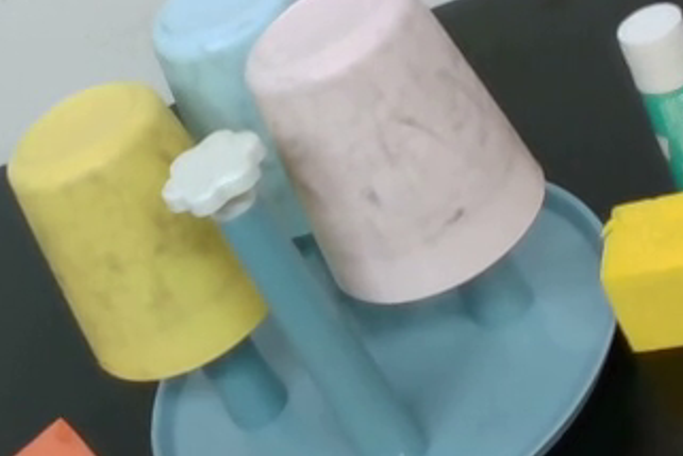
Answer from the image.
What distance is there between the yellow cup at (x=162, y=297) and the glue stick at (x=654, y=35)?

Close to 16 cm.

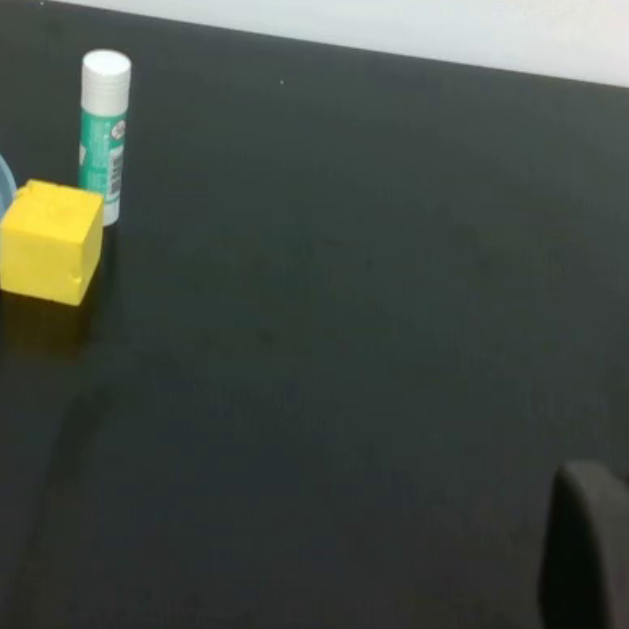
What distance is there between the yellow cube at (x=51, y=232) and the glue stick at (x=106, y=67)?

Close to 7 cm.

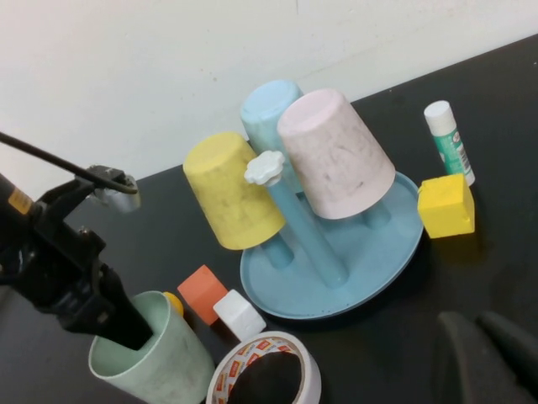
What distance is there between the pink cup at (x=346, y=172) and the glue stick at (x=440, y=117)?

Close to 9 cm.

